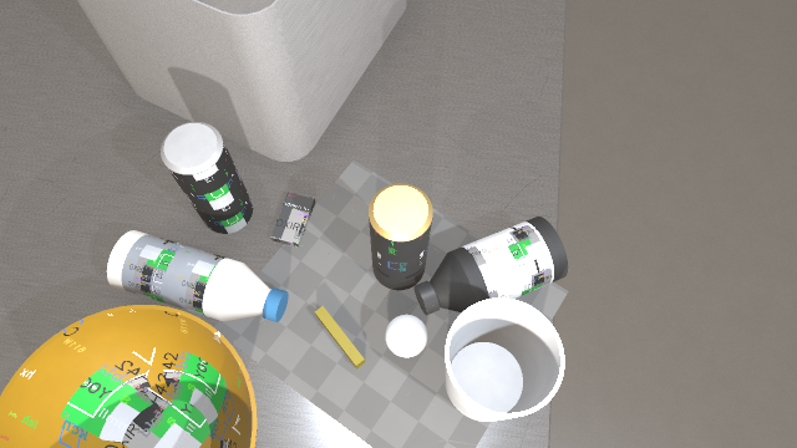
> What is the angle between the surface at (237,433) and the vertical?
About 33°.
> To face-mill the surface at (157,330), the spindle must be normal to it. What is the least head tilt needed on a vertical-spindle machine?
About 65°.
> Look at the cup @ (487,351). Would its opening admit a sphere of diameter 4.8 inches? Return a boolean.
False
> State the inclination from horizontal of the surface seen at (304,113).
About 90°.
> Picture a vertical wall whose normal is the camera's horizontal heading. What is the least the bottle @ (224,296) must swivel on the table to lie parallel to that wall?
About 17°.
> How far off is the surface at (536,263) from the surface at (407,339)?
About 5.4 inches.
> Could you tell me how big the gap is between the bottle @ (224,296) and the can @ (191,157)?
About 1.2 inches.
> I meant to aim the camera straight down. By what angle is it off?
About 24°.
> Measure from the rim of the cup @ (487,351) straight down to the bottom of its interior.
About 4.0 inches.
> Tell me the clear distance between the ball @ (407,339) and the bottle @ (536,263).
About 0.3 inches.
